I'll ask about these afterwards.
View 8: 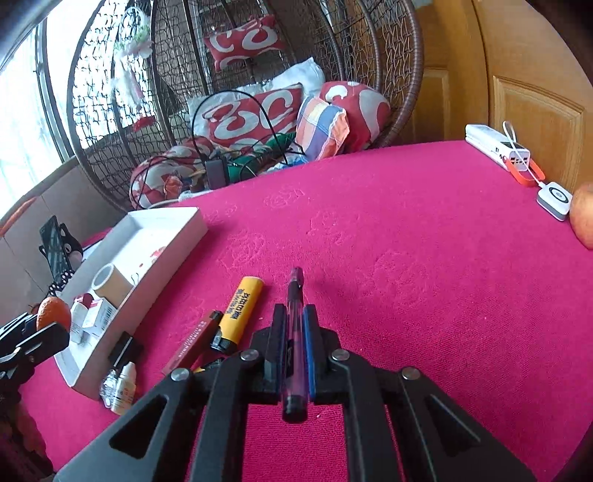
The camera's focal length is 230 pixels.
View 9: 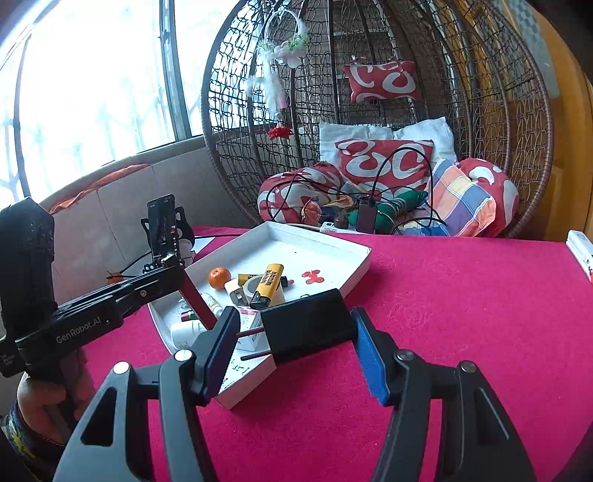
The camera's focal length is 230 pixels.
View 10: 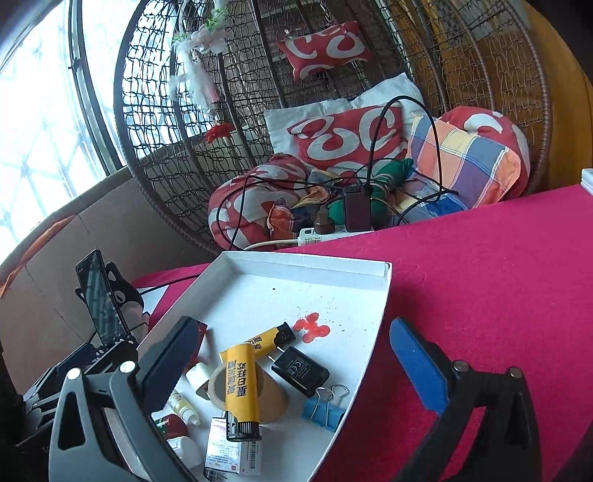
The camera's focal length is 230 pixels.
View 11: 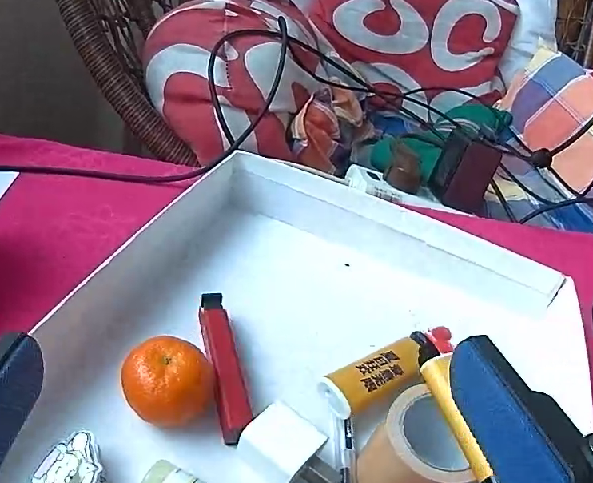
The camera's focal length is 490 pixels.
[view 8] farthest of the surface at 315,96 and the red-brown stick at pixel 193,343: The surface at 315,96.
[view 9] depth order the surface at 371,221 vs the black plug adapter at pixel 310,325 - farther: The surface at 371,221.
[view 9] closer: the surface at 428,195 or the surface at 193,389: The surface at 193,389.
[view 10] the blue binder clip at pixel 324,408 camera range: 142 millimeters.
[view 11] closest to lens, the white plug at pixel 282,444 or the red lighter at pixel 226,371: The white plug.
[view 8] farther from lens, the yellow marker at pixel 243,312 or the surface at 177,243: The surface at 177,243.
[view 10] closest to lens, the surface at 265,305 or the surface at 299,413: The surface at 299,413.
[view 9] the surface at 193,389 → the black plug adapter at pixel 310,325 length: 60 millimeters.
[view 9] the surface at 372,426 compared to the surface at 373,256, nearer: The surface at 372,426.
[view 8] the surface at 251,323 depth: 189 millimeters.
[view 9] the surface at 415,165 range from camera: 692 millimeters.
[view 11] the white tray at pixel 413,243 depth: 320 millimeters.
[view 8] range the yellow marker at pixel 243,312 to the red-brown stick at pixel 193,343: 52 millimeters.
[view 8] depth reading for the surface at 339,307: 179 millimeters.
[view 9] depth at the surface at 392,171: 724 millimeters.
